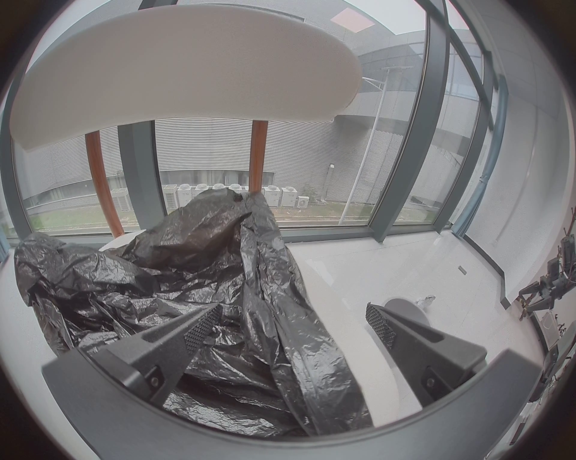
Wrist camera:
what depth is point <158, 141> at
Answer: 451 millimeters.
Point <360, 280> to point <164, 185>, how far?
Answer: 1113 millimeters.
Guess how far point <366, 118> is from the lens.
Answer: 670 millimeters.
